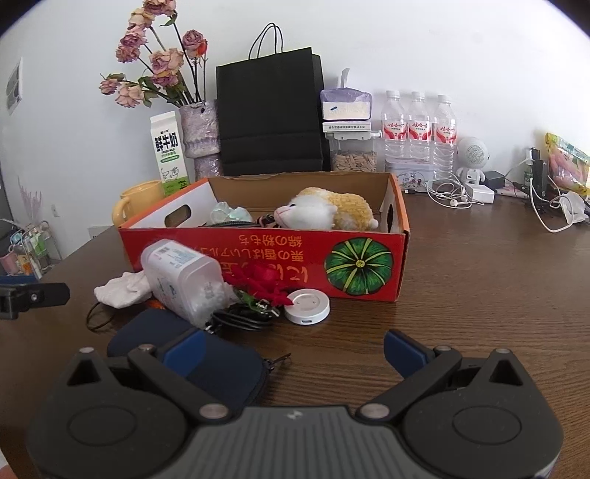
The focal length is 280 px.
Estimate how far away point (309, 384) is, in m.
0.179
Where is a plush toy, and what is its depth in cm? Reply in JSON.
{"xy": [324, 213], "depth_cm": 27.8}
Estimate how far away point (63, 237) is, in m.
1.241
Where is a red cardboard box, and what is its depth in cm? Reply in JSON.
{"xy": [277, 264], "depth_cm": 25.1}
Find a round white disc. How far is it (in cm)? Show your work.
Location: (307, 307)
Edges: (284, 307), (330, 307)
Size in the image = 330 - 284 = 46 px
Actual size ≈ 4.0 cm
Depth = focal length * actual size / size in the image = 280 * 4.0 / 46 = 24.3 cm
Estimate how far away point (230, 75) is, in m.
0.525
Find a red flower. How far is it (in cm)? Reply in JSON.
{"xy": [261, 281], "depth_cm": 21.8}
